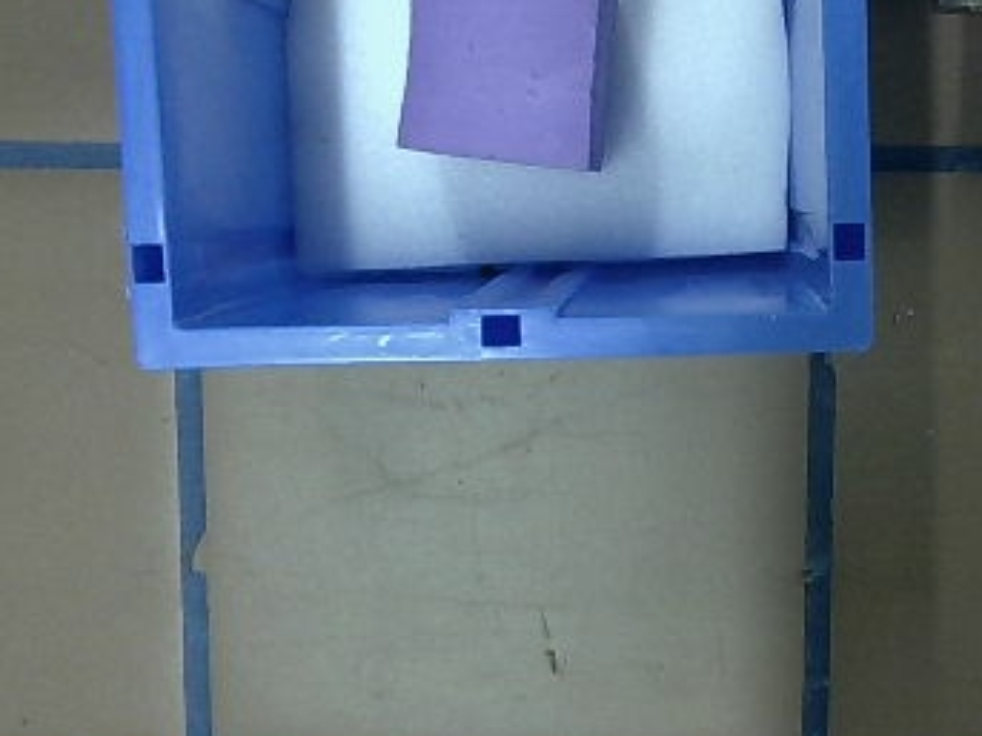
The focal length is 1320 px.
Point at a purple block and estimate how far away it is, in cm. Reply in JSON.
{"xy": [508, 30], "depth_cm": 39.4}
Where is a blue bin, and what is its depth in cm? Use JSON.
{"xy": [221, 299], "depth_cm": 39.2}
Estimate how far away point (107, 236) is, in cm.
49.5
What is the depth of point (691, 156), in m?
0.455
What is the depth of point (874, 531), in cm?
50.1
